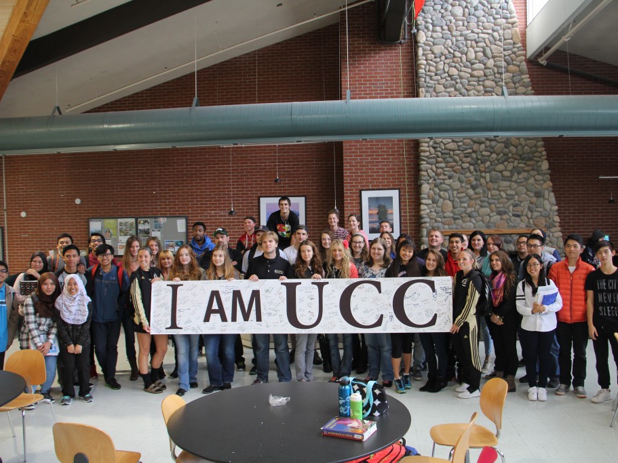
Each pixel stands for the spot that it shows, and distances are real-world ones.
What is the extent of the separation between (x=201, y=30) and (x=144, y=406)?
18.8 feet

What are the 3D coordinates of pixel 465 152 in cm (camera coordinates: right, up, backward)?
(259, 132, -884)

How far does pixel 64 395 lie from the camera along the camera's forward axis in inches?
208

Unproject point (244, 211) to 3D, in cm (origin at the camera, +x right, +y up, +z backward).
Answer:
(-120, 37, -1004)

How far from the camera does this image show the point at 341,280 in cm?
514

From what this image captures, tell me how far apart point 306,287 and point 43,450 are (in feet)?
8.34

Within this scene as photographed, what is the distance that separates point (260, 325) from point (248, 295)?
0.31 m

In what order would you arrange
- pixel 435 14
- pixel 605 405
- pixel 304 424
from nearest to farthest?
1. pixel 304 424
2. pixel 605 405
3. pixel 435 14

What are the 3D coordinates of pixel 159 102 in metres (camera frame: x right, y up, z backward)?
(-2.82, 2.43, -10.13)

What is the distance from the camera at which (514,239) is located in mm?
8759

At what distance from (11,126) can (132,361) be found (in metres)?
3.37

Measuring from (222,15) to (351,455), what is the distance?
7.16 meters

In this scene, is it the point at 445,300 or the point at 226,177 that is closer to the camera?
the point at 445,300

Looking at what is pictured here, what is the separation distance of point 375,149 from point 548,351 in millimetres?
5005

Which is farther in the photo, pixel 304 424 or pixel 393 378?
pixel 393 378

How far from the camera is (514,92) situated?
29.0ft

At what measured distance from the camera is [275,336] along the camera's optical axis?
5.34 meters

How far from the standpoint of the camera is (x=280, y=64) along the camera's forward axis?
1001cm

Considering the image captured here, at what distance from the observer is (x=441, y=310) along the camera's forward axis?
506cm

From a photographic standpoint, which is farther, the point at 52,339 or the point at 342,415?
the point at 52,339

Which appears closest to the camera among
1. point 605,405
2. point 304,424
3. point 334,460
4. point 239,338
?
point 334,460

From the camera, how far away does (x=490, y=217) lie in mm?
8751

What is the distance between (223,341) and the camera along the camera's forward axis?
5.45 m
